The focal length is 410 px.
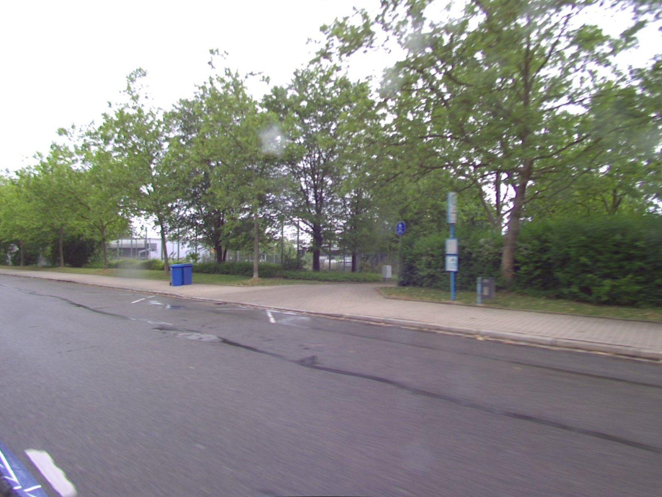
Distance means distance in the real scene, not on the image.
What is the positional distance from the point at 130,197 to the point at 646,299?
2570 centimetres

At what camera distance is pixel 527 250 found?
44.2 feet

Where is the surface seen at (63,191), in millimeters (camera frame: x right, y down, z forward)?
(-20007, -4140, 30649)

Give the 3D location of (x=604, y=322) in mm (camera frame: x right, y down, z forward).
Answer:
(6216, 1622, 9454)

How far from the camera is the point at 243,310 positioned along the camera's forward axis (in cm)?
1209

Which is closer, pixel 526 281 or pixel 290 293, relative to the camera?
pixel 526 281

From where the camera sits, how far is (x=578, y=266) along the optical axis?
11.8 metres

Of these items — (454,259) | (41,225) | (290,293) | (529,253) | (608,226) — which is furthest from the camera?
(41,225)

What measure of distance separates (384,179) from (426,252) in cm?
338

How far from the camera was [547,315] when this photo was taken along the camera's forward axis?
1044 cm

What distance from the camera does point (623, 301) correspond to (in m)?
11.1

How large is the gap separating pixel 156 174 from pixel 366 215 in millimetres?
14240

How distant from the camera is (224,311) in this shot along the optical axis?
39.2 feet

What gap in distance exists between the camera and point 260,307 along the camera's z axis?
13.4 meters

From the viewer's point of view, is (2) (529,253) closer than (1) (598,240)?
No

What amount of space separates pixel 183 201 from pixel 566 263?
22162mm

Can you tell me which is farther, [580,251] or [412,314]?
[580,251]

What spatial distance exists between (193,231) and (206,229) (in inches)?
237

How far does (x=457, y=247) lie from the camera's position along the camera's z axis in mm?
12451

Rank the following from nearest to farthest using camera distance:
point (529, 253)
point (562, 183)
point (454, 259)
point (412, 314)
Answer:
1. point (412, 314)
2. point (529, 253)
3. point (454, 259)
4. point (562, 183)

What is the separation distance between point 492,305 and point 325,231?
42.2 feet

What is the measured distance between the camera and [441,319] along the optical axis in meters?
10.2

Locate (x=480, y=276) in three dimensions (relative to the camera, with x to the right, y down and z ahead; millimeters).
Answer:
(5145, 928, 14318)
